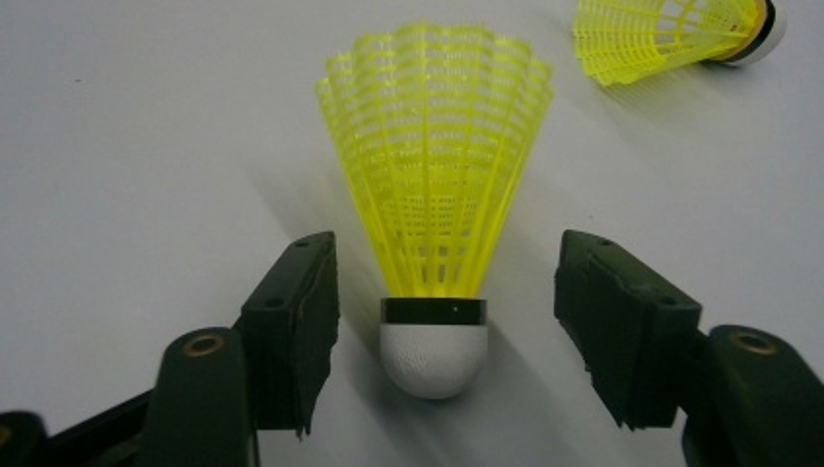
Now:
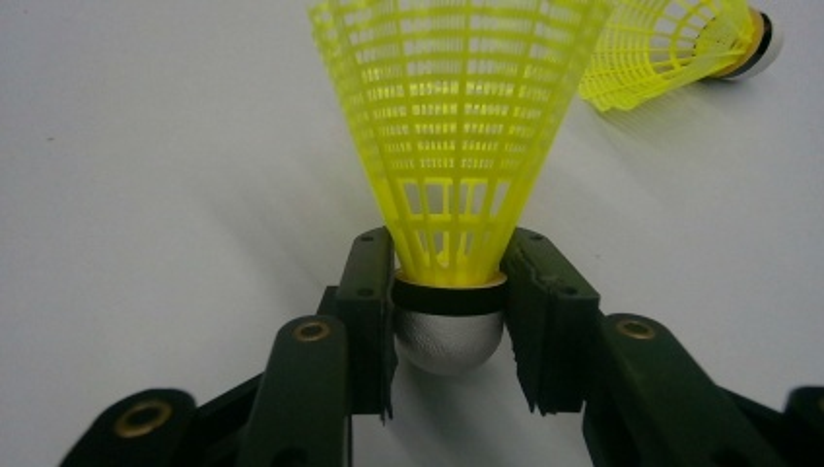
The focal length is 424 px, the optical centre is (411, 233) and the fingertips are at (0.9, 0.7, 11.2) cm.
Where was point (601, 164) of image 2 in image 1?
[600, 135]
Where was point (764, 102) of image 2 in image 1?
[766, 88]
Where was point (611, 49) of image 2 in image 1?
[617, 29]
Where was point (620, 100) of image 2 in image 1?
[623, 76]
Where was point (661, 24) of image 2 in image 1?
[667, 7]
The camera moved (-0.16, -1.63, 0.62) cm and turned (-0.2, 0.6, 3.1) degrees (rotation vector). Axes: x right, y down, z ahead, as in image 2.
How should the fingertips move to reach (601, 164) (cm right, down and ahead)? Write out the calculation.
Match in image 1: (600, 135)
Lens distortion: small
With the camera's turn undone = (600, 135) rotated by (0.2, -0.6, -3.1) degrees = (589, 124)
Parallax in y = 124 - 164 = -40 px
Pixels from centre = 124 - 233 = -109 px
Depth = (focal length * move down - pixels from centre * move ahead) / parallax = (424 * (-1.63) - (-109) * 0.62) / (-40) = (-691.12 - (-67.58)) / (-40) = -623.54 / (-40) = 15.6 cm
Right of the camera = (x - centre x) * depth / focal length = (601 - 411) * 15.6 / 424 = 7.0 cm
Down from the camera = (y - centre y) * depth / focal length = (164 - 233) * 15.6 / 424 = -2.5 cm
Offset = (right, down, depth) - fingertips = (7.0, -2.5, 15.6) - (0.9, 0.7, 11.2) = (6.1, -3.2, 4.4) cm
Between the fingers? no
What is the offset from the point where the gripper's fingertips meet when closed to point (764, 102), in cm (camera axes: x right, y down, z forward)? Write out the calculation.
Match in image 1: (766, 88)
Lens distortion: small
With the camera's turn undone = (766, 88) rotated by (0.2, -0.6, -3.1) degrees = (751, 69)
Parallax in y = 69 - 102 = -33 px
Pixels from centre = 69 - 233 = -164 px
Depth = (focal length * move down - pixels from centre * move ahead) / parallax = (424 * (-1.63) - (-164) * 0.62) / (-33) = (-691.12 - (-101.68)) / (-33) = -589.44 / (-33) = 17.9 cm
Right of the camera ~ 15.1 cm
Down from the camera ~ -5.6 cm
Offset = (right, down, depth) - fingertips = (15.1, -5.6, 17.9) - (0.9, 0.7, 11.2) = (14.2, -6.3, 6.7) cm
Between the fingers? no
